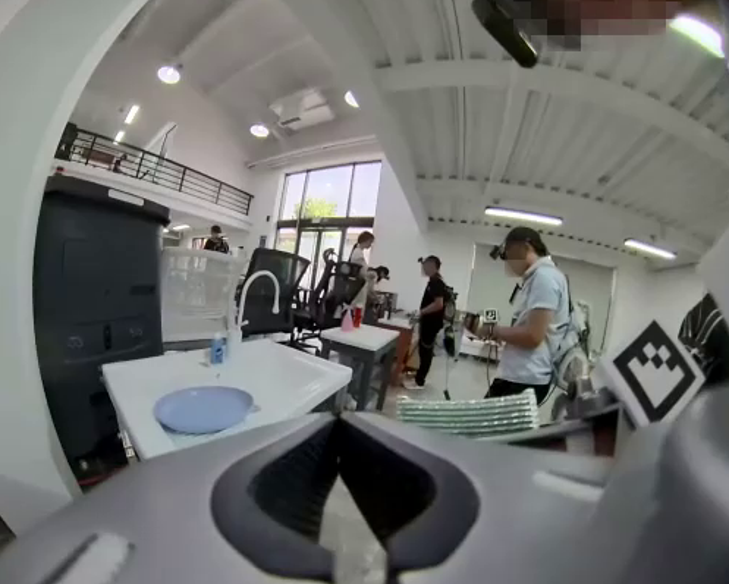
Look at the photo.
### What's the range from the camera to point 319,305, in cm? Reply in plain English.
The estimated depth of point 319,305 from the camera is 207.9 centimetres.

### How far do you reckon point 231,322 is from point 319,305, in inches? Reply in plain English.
The Euclidean distance from point 231,322 to point 319,305 measures 39.3 inches.

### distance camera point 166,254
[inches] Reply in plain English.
In this image, the depth of point 166,254 is roughly 29.6 inches.

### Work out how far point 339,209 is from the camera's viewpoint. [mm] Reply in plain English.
In this image, the depth of point 339,209 is roughly 5778 millimetres.

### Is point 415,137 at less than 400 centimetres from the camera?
Yep

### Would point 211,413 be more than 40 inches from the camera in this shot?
Nope

